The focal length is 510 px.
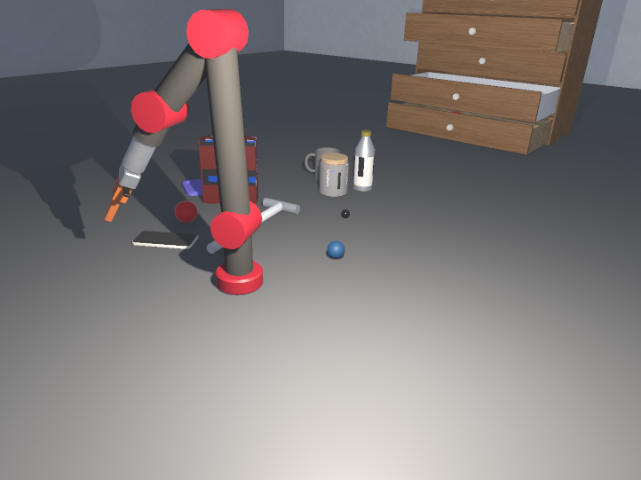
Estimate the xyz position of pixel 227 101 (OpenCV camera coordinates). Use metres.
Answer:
(-0.165, -0.246, 0.901)

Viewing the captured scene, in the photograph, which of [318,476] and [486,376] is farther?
[486,376]

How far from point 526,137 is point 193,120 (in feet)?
4.905

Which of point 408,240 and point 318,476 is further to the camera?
point 408,240

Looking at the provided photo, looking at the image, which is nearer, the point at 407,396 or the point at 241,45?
the point at 407,396

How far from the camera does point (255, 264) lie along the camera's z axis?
109.7 centimetres

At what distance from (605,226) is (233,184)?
105.4 centimetres

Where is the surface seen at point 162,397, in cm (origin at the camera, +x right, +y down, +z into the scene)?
(-24.5, 24.3, 78.2)

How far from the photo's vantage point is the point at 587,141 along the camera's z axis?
7.379 feet

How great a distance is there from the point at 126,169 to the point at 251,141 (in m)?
0.449

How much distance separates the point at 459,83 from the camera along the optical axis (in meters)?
2.101

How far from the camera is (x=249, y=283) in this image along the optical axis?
1.044 meters

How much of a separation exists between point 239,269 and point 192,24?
0.468 meters

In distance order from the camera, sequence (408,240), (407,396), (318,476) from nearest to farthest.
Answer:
1. (318,476)
2. (407,396)
3. (408,240)

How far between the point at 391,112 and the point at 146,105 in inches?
61.52

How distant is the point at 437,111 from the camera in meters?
2.184

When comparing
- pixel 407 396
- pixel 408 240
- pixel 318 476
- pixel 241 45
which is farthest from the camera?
pixel 408 240

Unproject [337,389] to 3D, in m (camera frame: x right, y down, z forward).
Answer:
(0.027, 0.238, 0.809)

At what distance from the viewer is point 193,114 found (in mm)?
2570

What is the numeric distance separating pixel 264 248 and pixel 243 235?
25.7 cm

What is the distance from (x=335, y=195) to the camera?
1556 mm

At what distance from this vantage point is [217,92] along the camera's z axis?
35.17 inches

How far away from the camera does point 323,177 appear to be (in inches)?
60.83
